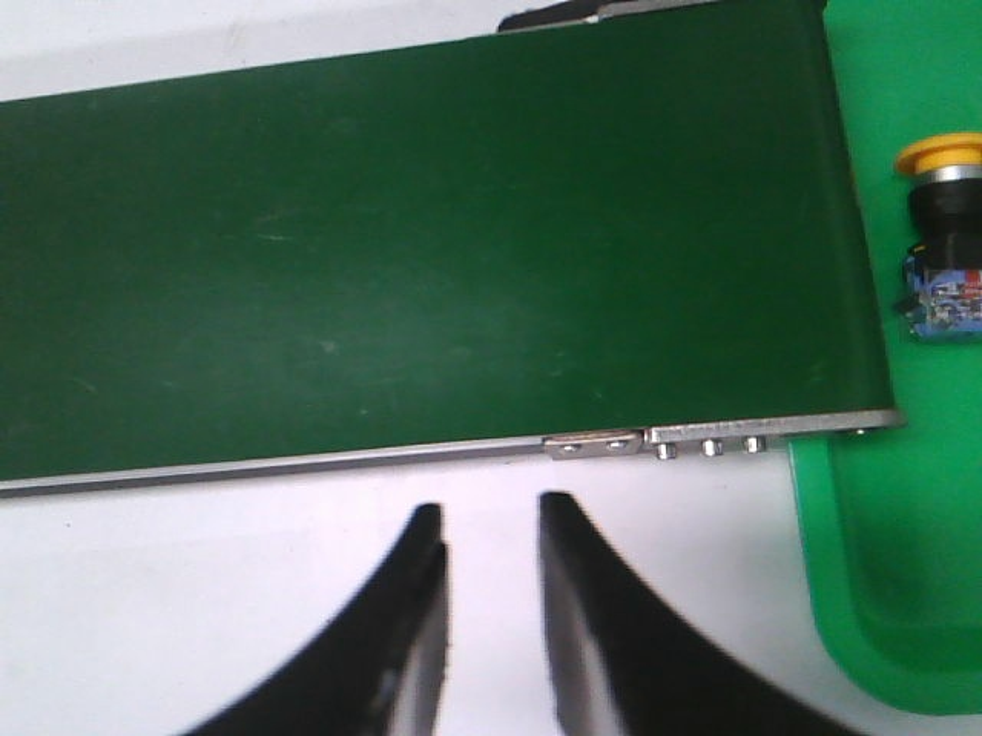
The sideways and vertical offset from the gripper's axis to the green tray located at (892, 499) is 15 centimetres to the right and 9 centimetres down.
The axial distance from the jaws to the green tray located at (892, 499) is 16 centimetres.
